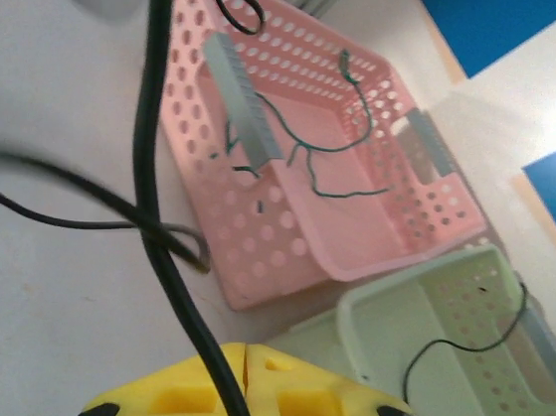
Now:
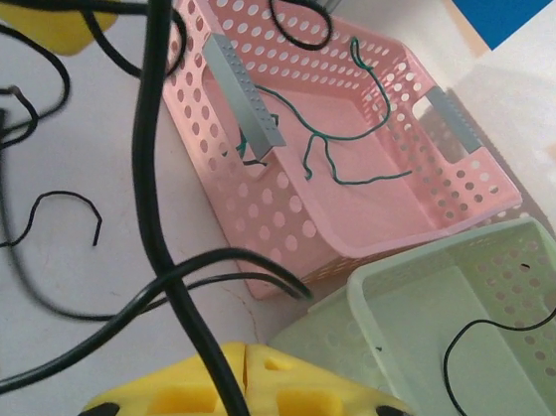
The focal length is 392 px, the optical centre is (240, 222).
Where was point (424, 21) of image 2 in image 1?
[407, 42]
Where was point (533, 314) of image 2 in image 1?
[485, 335]
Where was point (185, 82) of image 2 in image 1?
[176, 77]
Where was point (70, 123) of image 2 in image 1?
[48, 107]
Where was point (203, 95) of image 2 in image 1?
[196, 93]
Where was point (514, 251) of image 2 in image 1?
[474, 275]
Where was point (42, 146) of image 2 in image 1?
[16, 129]
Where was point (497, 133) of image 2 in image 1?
[467, 159]
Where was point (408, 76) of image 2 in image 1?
[390, 95]
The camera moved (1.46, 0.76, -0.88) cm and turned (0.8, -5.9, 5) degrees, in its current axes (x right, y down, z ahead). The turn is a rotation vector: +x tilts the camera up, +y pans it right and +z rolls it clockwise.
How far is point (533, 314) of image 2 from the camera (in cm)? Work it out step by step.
In image 1: (485, 335)
Lens distortion: small
Corrected for the turn = (485, 335) rotated by (-0.8, 5.9, -5) degrees = (557, 324)
Parallax in x = 557 - 533 = 24 px
Pixels from centre = 557 - 240 = 317 px
Depth = (focal length * move right - pixels from centre * move ahead) / parallax = (392 * 1.46 - 317 * (-0.88)) / 24 = (572.32 - (-278.96)) / 24 = 851.28 / 24 = 35.5 cm
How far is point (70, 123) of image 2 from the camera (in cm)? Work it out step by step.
In image 1: (48, 107)
Lens distortion: small
Corrected for the turn = (48, 107) rotated by (-0.8, 5.9, -5) degrees = (88, 132)
Parallax in x = 88 - 70 = 18 px
Pixels from centre = 88 - 240 = -152 px
Depth = (focal length * move right - pixels from centre * move ahead) / parallax = (392 * 1.46 - (-152) * (-0.88)) / 18 = (572.32 - 133.76) / 18 = 438.56 / 18 = 24.4 cm
